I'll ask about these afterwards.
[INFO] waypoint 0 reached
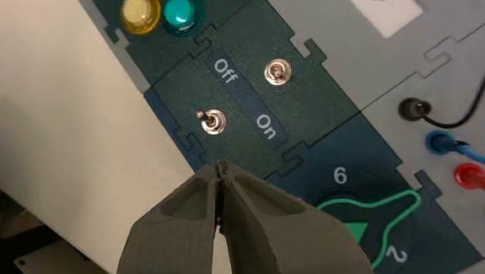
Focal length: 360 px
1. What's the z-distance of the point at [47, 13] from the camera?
It's roughly 37.3 cm from the lens.
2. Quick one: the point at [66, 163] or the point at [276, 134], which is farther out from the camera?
The point at [66, 163] lies farther out.
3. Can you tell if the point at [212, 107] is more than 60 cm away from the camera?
no
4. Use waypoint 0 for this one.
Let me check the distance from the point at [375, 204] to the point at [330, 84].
I'd say 7.5 cm.
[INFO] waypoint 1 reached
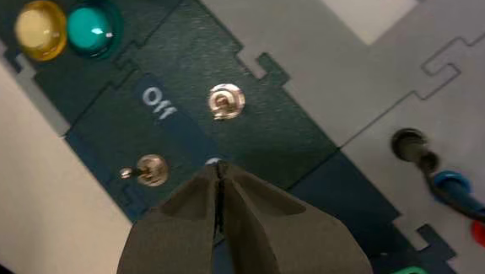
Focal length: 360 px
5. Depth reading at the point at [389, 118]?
That's 16.2 cm.
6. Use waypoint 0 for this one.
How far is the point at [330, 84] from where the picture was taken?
Somewhere near 23.2 cm.
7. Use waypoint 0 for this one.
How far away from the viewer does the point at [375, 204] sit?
The depth is 20.9 cm.
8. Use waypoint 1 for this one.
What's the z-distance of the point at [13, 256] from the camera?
33.1 cm or so.
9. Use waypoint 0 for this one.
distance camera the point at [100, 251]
I'd estimate 36.9 cm.
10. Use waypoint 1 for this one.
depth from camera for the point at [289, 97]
16.9 cm, roughly.
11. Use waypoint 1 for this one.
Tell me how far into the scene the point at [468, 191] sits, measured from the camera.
Estimated at 15.9 cm.
